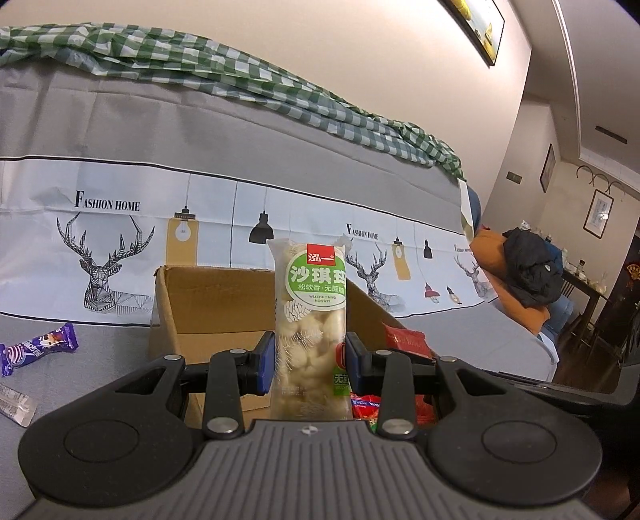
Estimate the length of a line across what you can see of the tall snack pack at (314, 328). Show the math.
True size ≈ 3.6 cm
Edges: (275, 329), (345, 328)
Apparent size = √((345 - 275)² + (329 - 328)²) = 70 px
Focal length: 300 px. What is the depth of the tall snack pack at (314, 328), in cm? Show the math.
Distance from the camera = focal length · true size / apparent size = 300 · 3.6 / 70 = 15.4 cm
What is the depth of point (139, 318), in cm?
38.1
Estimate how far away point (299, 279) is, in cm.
15.9
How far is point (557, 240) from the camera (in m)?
3.007
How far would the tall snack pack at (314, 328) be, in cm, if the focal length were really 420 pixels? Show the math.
Distance from the camera = focal length · true size / apparent size = 420 · 3.6 / 70 = 21.6 cm
